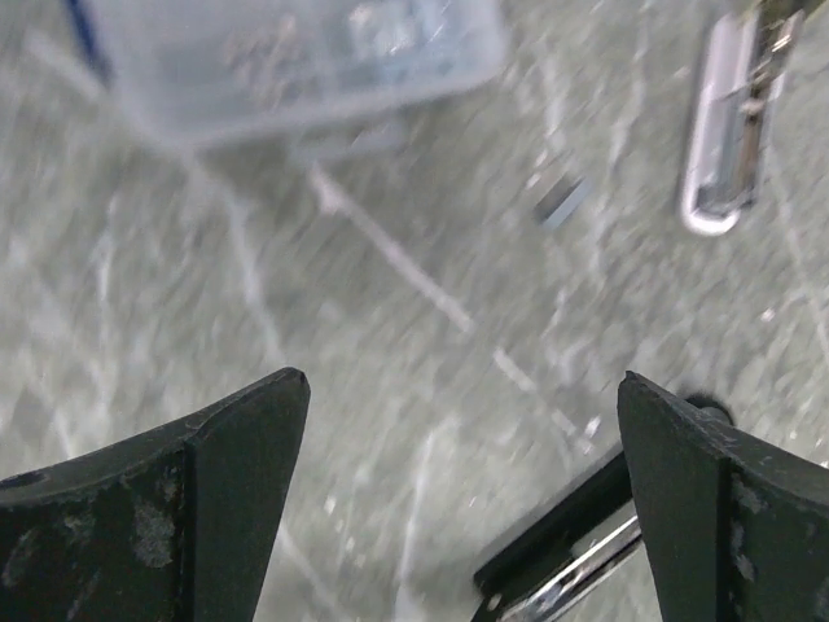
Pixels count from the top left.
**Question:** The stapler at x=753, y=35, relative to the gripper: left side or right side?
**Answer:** right

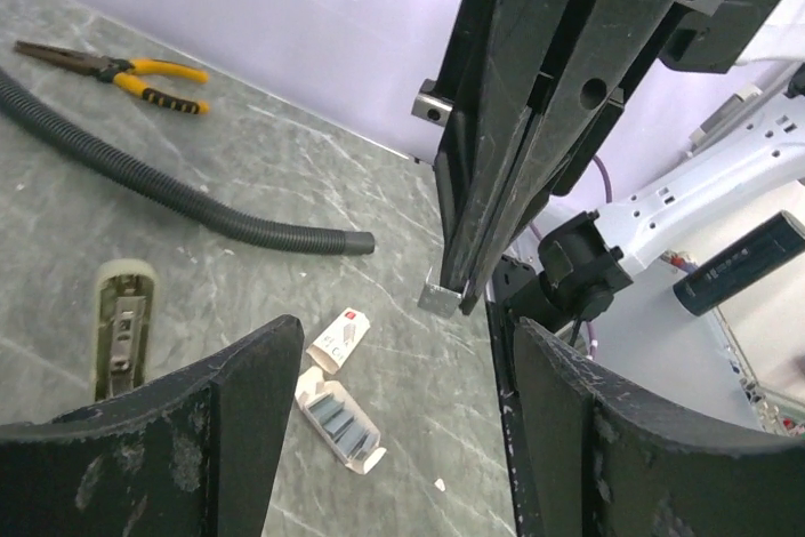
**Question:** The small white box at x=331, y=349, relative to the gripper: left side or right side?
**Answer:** left

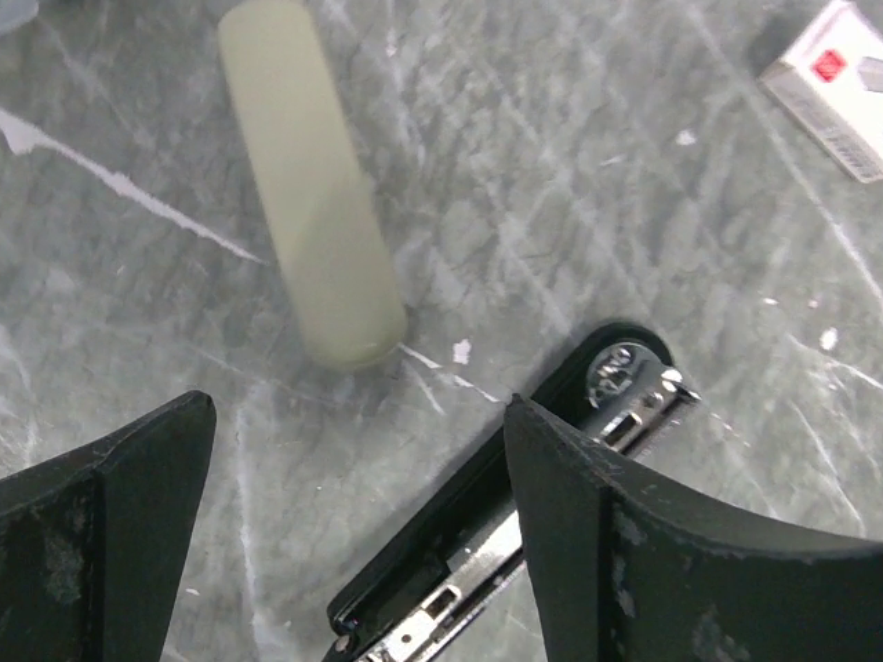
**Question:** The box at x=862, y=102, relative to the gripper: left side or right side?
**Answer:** right

